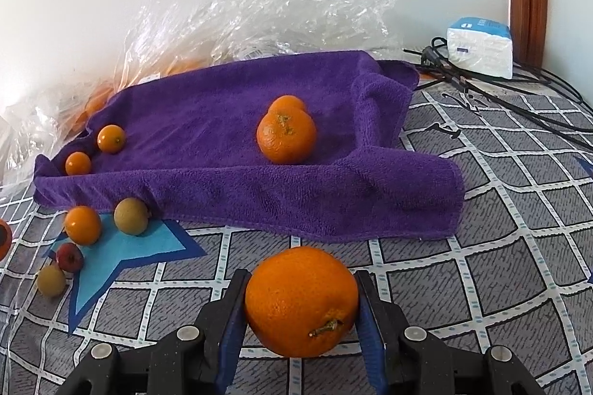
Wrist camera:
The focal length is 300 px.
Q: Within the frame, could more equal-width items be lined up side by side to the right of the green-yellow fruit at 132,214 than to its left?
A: Yes
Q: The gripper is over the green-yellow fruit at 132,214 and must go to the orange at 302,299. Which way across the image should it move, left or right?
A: Right
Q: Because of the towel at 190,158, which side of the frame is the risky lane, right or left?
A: Left
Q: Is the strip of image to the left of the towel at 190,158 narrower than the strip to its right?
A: Yes
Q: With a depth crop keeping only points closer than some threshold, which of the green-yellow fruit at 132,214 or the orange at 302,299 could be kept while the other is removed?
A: The orange
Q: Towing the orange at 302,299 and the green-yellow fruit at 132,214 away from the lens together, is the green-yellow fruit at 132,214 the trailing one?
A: No
